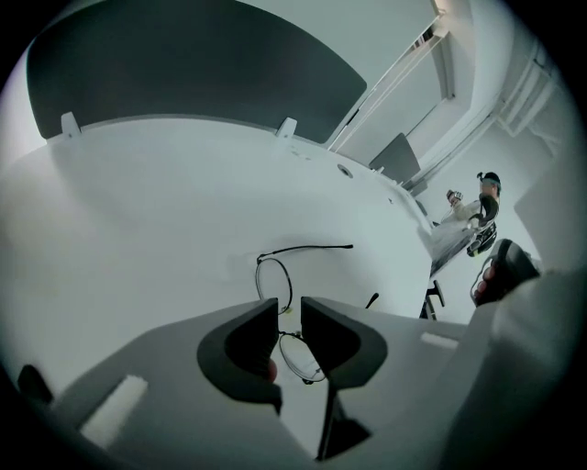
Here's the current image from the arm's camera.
Based on this photo, what's the distance between the surface at column 264, row 151 and the surface at column 304, row 106 (millimetres)? Roughly is fine.
around 178mm
What's the distance to the surface at column 304, row 106 from the camera position (millimetres)? Roughly is fine.
around 281mm
The surface at column 264, row 151 is less than 700mm from camera, true? Write 1 for yes and 0 for no.
1
How much distance separates the camera from the surface at column 300, row 130 (millimetres)? Roughly is fine.
around 352mm
Which is at less depth: the surface at column 371, row 257 or the surface at column 181, row 303?
the surface at column 181, row 303
Depth check: is the surface at column 389, row 229 in front of the surface at column 282, row 186 from the camera's point of view? Write 1 for yes and 0 for no.
0
